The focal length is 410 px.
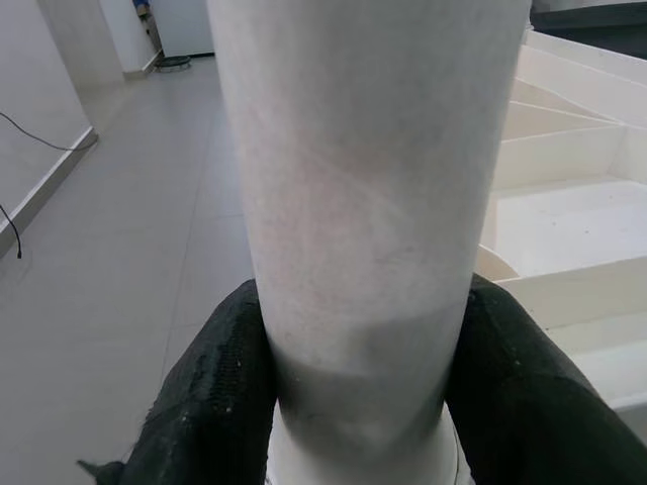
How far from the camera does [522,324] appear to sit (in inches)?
2.67

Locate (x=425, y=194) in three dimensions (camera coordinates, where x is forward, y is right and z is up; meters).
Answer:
(0.053, 0.012, 0.006)

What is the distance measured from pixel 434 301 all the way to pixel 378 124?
0.026 meters

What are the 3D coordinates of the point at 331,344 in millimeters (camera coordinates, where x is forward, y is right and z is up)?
(62, 0, -15)

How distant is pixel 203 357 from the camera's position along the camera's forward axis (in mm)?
66

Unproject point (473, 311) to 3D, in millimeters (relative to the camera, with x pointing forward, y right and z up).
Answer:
(72, 25, -12)

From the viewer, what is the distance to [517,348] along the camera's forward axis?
0.208 feet

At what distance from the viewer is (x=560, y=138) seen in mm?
277

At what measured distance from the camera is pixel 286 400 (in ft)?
0.248

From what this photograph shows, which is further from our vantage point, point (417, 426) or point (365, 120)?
point (417, 426)

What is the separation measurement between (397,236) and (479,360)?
28 millimetres

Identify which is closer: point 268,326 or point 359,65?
point 359,65

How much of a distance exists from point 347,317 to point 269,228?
1.7cm

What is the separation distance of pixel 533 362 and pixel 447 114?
0.127 feet

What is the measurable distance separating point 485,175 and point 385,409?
1.64 inches

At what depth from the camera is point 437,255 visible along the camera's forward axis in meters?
0.056

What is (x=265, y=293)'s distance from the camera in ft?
0.213

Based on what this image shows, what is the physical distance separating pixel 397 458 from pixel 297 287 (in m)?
0.043

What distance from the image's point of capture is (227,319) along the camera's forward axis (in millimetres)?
73

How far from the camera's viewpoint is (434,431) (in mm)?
80
